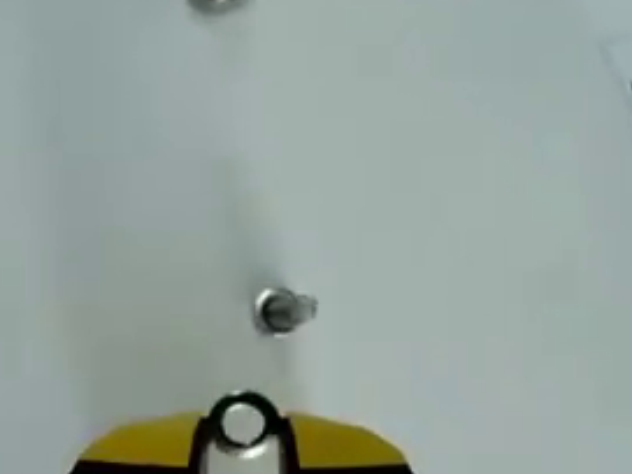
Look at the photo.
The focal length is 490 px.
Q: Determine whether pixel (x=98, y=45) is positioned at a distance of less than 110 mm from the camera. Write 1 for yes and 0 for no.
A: 0
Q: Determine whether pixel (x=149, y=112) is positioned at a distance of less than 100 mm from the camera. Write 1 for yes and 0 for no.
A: 0
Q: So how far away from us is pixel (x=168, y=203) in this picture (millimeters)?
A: About 203 mm from the camera.
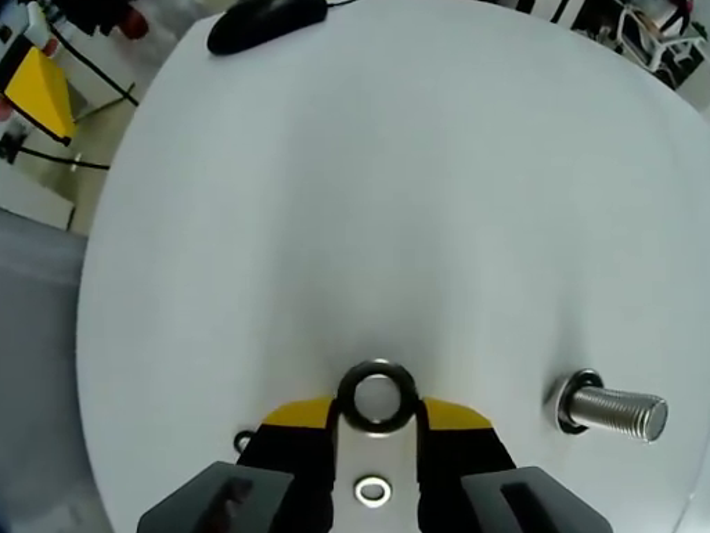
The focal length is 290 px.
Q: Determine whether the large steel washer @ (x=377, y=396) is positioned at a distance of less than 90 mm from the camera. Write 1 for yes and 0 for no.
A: 0
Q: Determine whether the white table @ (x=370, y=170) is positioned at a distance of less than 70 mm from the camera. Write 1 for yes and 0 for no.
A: 0
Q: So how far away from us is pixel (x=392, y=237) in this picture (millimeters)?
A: About 142 mm from the camera.
